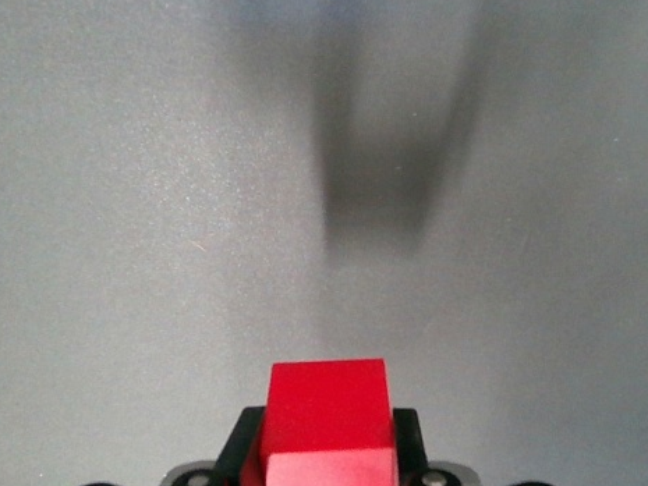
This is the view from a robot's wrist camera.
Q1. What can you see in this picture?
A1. A red block sits between your black gripper fingers at the bottom of the view, above a plain grey surface with a dark shadow on it.

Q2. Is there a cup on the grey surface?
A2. No, there isn't.

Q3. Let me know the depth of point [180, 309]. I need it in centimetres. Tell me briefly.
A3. Close to 22.7 cm.

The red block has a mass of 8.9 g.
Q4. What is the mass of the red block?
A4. The red block has a mass of 8.9 g.

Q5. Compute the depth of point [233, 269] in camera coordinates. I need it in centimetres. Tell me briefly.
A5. About 21.8 cm from the camera.

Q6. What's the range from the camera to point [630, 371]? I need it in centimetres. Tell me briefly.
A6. I'd estimate 26.2 cm.

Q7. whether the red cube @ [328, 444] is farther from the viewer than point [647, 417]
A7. No.

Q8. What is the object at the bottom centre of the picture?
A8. A red block.

